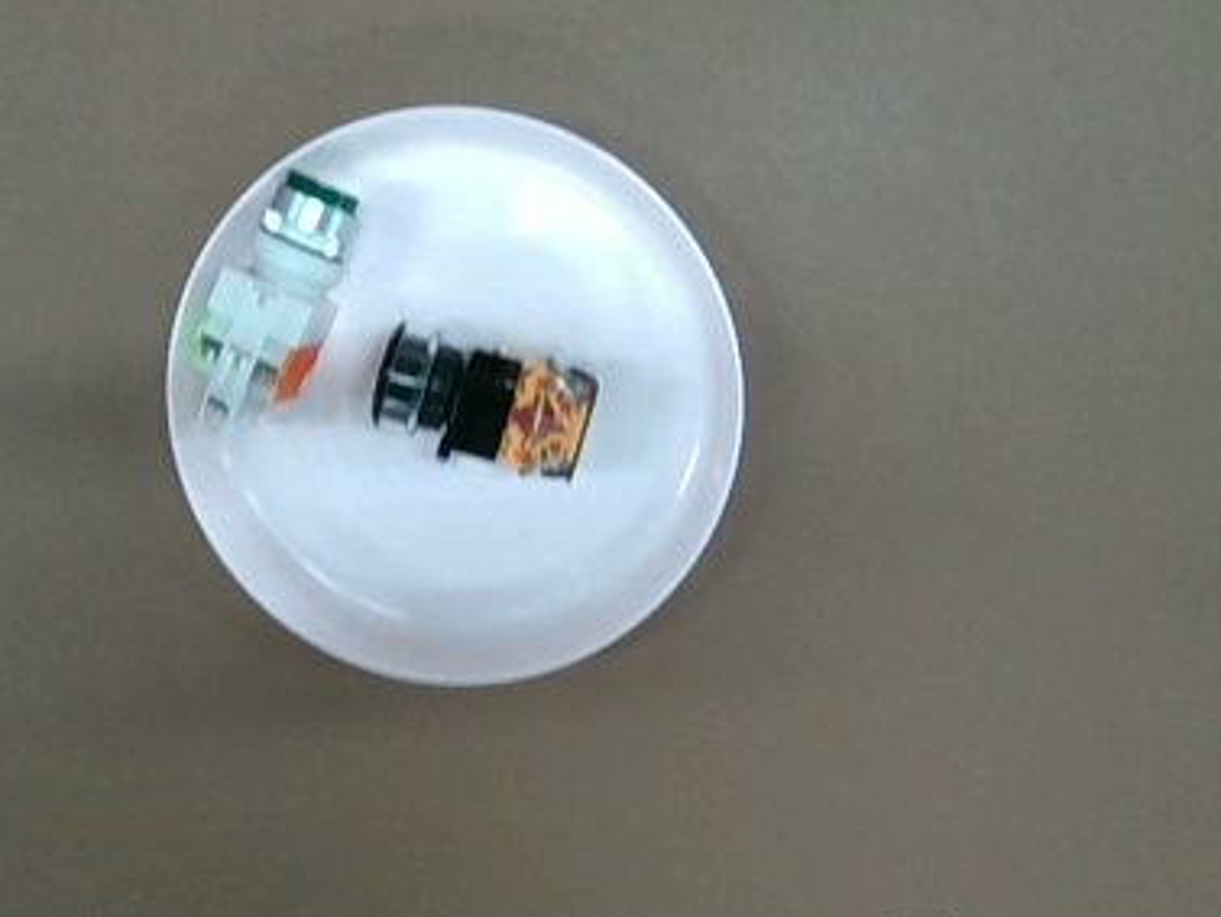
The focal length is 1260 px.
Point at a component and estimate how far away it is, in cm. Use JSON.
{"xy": [513, 409], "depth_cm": 38.7}
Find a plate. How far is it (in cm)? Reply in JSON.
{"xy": [506, 238], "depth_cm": 40.4}
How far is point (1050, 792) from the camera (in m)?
0.437
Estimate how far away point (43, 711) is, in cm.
44.0
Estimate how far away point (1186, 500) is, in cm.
41.7
